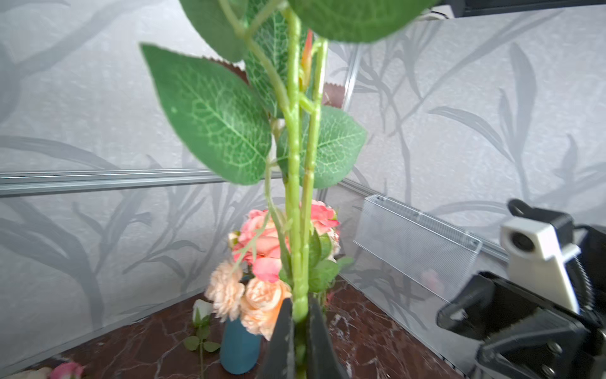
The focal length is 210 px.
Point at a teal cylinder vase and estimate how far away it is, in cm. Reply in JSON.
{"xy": [240, 345], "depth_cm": 49.2}
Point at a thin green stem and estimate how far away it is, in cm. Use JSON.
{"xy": [323, 50], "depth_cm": 6.2}
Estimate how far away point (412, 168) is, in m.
0.77
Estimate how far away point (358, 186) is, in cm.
91.3
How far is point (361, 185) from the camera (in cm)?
91.5
